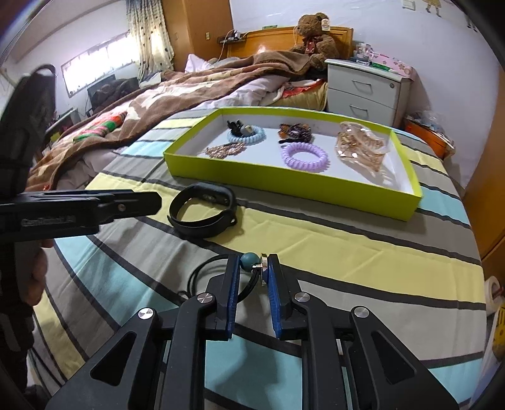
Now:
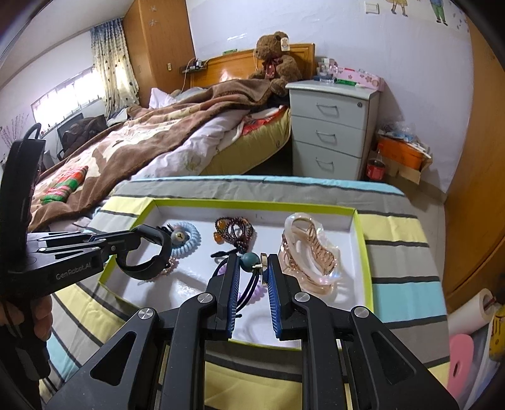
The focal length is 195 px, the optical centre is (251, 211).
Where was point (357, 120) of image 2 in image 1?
[388, 99]
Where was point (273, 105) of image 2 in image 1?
[311, 78]
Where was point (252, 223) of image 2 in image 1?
[309, 131]
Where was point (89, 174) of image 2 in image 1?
[129, 118]
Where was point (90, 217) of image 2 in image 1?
[132, 145]
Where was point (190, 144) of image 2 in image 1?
[236, 95]
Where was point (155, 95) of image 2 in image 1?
[192, 61]
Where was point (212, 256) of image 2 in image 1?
[280, 142]
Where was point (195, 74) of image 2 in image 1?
[233, 45]
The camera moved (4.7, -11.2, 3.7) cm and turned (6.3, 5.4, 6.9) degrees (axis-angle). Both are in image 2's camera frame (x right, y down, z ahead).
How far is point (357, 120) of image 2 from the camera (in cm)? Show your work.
In image 1: (388, 99)
Lens distortion: too large to triangulate
Depth ≈ 66.1 cm
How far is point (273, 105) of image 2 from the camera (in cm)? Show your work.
In image 1: (311, 78)
Lens distortion: too large to triangulate
Depth ≈ 93.7 cm
